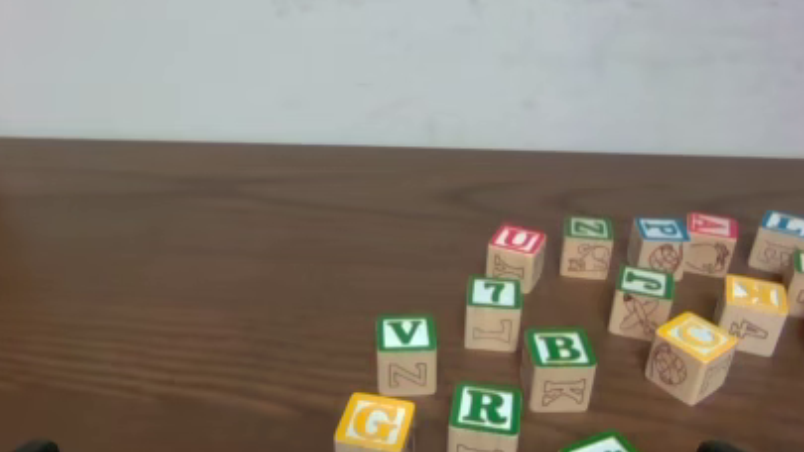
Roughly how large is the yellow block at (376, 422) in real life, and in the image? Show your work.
Actual size ≈ 3.0 cm
Edges: (343, 415), (409, 429)
Apparent size = √((409 − 343)² + (429 − 415)²) = 67 px
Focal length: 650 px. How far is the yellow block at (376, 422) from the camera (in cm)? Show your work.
Distance from the camera = focal length × actual size ÷ apparent size = 650 × 3.0 ÷ 67 = 29.1 cm
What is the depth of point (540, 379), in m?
0.315
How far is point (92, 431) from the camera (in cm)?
32.6
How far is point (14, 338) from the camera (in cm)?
39.3
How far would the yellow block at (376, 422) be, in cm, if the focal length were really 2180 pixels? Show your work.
Distance from the camera = focal length × actual size ÷ apparent size = 2180 × 3.0 ÷ 67 = 97.6 cm
